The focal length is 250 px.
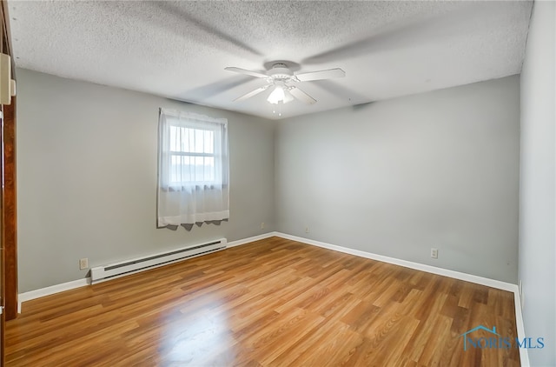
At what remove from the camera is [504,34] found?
1.95 meters

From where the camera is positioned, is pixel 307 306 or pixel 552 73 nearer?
pixel 552 73

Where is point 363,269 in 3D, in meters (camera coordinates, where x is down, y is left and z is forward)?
(1.17, -1.17, 3.46)

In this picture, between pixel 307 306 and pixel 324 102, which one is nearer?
pixel 307 306

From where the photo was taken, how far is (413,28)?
1879 millimetres

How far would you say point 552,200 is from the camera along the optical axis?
1.02 metres

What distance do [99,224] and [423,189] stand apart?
164 inches

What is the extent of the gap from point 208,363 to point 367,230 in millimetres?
2923

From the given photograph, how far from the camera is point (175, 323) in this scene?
2.21 metres

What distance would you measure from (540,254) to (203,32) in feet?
8.28

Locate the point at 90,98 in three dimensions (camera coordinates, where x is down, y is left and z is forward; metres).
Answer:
(-1.00, 2.21, 3.00)

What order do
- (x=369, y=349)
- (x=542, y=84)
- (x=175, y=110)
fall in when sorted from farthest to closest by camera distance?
(x=175, y=110)
(x=369, y=349)
(x=542, y=84)

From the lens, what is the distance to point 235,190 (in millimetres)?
4598

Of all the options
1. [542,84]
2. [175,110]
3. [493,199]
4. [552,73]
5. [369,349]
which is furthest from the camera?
[175,110]

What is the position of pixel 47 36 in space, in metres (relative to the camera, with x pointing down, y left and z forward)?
(-1.15, 1.80, 1.98)

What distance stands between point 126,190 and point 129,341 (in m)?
1.94

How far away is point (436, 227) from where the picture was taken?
3301 mm

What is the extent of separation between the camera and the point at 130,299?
2.63m

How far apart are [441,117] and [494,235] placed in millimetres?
1512

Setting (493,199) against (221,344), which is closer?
(221,344)

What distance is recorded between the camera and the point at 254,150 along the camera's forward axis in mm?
4863

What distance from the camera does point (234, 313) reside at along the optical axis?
7.78ft

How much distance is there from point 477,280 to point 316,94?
3031mm
